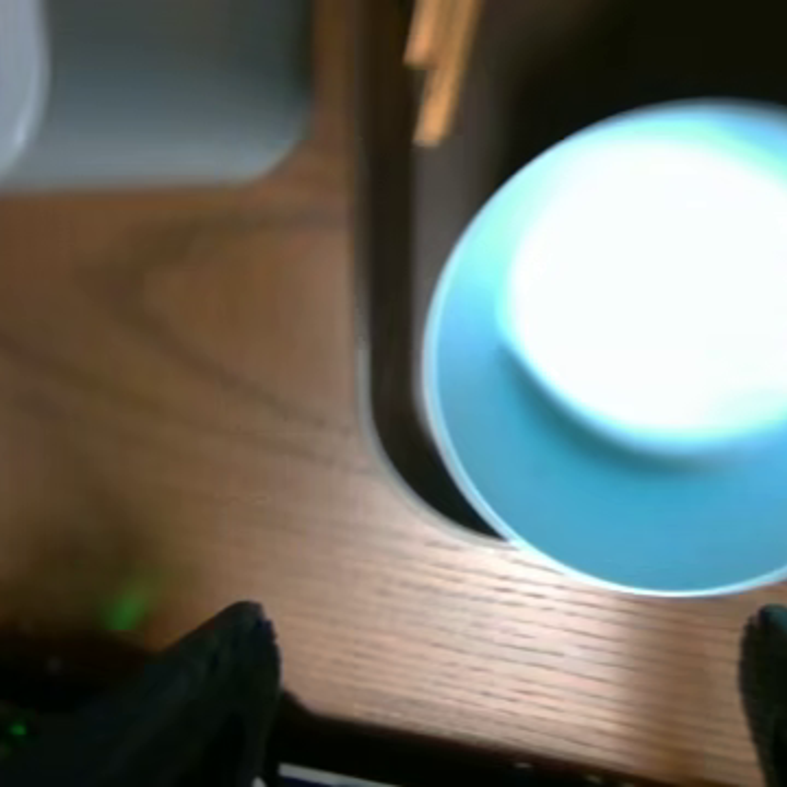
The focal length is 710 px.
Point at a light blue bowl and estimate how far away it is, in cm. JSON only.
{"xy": [656, 525], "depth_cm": 19.9}
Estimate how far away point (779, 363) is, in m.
0.202
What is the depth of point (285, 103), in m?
0.185
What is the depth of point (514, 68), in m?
0.185
